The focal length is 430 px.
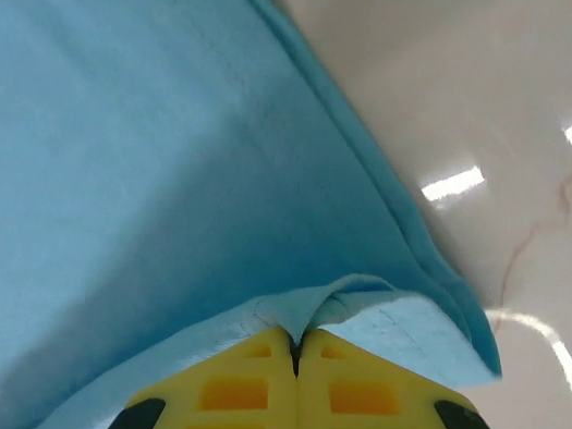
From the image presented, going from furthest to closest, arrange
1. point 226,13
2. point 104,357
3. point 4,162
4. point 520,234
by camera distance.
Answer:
point 104,357 → point 4,162 → point 520,234 → point 226,13

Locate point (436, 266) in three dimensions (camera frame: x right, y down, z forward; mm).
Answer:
(48, 17, 138)

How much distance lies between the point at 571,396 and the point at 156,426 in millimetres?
180

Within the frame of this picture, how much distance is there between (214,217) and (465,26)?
93 mm

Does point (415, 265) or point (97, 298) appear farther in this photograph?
point (97, 298)

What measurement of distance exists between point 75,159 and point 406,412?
0.428ft

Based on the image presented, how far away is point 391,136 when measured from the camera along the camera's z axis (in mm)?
119

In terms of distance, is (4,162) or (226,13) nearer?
(226,13)

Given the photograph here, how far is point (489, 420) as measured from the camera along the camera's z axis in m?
0.193

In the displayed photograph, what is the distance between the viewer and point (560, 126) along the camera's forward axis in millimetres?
108

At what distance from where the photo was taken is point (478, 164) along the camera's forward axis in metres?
0.119

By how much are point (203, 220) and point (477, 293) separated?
98 mm

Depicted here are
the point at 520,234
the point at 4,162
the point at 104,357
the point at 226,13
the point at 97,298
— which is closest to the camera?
the point at 226,13

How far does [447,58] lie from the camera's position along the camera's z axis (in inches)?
4.06

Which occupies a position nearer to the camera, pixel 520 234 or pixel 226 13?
pixel 226 13

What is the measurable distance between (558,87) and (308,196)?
0.072 metres

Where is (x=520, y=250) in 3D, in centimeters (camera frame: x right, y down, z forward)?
(7.4, 1.2, 13.4)

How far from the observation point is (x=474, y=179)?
12.2 centimetres

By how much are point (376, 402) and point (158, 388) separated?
3.6 cm

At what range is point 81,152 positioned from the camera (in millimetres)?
143

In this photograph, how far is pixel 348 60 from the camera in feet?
0.356

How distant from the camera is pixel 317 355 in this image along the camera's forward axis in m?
0.079

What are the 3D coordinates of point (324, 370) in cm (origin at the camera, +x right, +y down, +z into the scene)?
(0.6, 2.6, 7.3)
